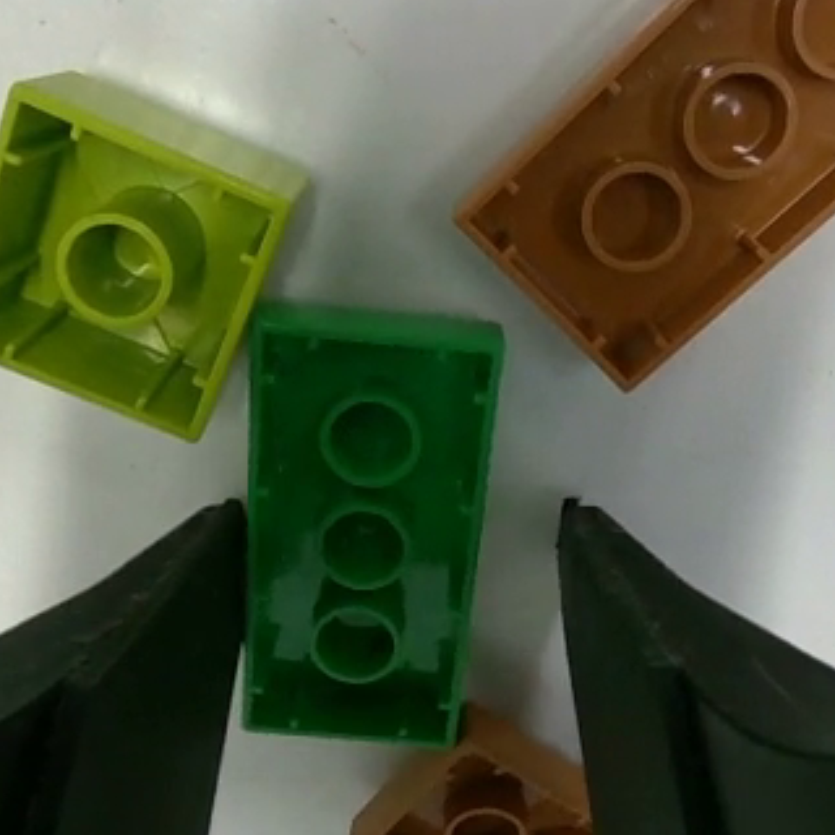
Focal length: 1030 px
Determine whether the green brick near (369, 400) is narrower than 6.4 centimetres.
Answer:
yes
